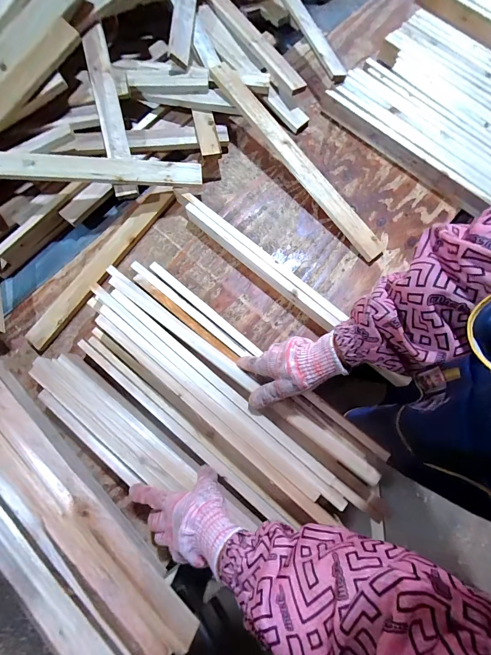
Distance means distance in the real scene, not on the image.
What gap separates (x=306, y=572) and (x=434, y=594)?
115 mm

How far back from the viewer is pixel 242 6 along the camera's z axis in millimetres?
730

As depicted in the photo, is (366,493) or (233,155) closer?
(366,493)

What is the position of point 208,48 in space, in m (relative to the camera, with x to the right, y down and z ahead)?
(-0.080, -0.607, 0.656)

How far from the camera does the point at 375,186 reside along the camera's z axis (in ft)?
2.000

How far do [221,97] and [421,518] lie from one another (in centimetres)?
137.4

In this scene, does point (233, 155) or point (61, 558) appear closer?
point (61, 558)

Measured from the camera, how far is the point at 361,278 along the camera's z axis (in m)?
0.565

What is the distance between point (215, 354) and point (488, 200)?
62.4cm

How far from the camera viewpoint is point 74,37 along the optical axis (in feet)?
1.804

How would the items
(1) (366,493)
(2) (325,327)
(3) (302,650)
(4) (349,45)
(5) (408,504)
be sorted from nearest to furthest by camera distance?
(3) (302,650)
(1) (366,493)
(2) (325,327)
(4) (349,45)
(5) (408,504)

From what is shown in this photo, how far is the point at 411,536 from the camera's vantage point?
3.392ft

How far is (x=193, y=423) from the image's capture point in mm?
473

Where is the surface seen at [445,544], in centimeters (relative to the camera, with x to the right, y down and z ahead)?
(67.3, 73.0, 101.2)

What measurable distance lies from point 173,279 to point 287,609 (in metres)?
0.455

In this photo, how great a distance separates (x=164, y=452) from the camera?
463 mm

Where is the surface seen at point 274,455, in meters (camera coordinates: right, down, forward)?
(0.040, 0.178, 0.421)

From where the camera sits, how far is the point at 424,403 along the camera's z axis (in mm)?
482

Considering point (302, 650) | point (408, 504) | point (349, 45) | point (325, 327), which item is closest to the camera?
point (302, 650)

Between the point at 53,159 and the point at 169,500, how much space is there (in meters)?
0.589

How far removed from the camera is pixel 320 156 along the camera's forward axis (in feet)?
2.052

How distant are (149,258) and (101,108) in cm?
29.2

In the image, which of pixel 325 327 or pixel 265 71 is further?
pixel 265 71
